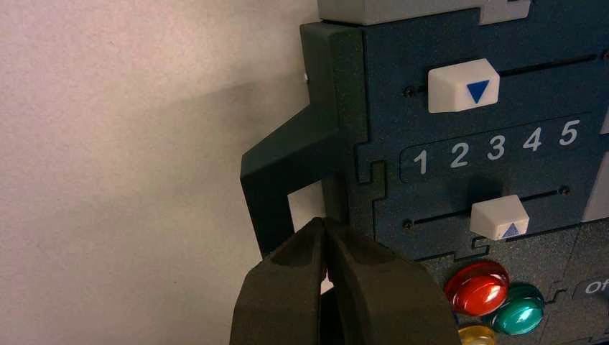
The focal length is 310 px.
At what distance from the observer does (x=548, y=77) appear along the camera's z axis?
103 millimetres

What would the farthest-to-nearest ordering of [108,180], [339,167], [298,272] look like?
1. [108,180]
2. [339,167]
3. [298,272]

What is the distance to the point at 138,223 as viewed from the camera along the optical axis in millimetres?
192

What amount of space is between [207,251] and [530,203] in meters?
0.183

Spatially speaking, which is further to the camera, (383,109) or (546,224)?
(546,224)

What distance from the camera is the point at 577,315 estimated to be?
6.97 inches

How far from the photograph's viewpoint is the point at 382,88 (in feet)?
0.315

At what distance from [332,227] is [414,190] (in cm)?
3.4

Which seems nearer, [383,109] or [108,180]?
[383,109]

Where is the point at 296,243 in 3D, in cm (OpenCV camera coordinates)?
(-0.2, 2.3, 10.5)

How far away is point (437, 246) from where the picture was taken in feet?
0.437

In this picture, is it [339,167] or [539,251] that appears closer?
[339,167]

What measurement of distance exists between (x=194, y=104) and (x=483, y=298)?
17.0cm

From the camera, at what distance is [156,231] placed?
0.645ft

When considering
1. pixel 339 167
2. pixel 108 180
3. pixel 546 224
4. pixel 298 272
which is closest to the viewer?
pixel 298 272

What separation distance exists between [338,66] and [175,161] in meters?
0.122

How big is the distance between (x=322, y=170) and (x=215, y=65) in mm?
87

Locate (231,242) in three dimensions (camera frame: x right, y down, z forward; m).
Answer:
(-0.048, 0.045, 0.208)

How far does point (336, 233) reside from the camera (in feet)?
0.382

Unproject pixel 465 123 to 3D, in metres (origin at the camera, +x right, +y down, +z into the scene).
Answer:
(0.056, -0.018, 0.106)

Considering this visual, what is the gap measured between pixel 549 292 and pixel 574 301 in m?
0.023

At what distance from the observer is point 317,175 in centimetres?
10.9

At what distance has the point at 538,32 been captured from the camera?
0.095 metres
